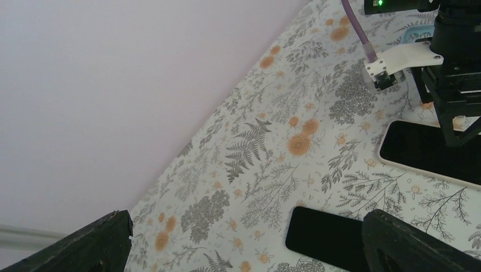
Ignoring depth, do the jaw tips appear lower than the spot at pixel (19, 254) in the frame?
no

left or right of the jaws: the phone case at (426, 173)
right

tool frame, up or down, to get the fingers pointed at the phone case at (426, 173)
down

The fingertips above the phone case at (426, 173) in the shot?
no

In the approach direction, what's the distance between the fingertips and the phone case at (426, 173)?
0.215 meters

